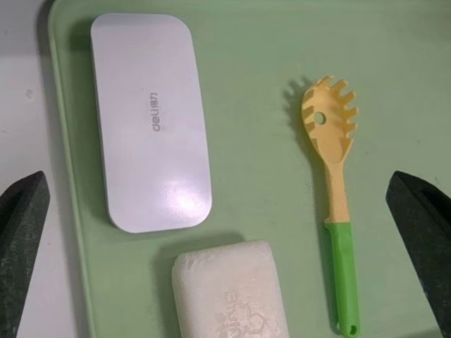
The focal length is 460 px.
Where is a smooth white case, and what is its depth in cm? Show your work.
Pixel: (142, 46)
Opposite edges: (141, 14), (162, 230)
Apparent span = sqrt((162 - 141)^2 + (230 - 14)^2) = 217 px
True span: about 12.9 cm
Depth = focal length * true span / apparent span = 460 * 12.9 / 217 = 27.3 cm
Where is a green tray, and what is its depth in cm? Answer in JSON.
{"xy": [421, 44], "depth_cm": 36.3}
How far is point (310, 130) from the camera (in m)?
0.313
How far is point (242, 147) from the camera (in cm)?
30.7
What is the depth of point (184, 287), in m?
0.257
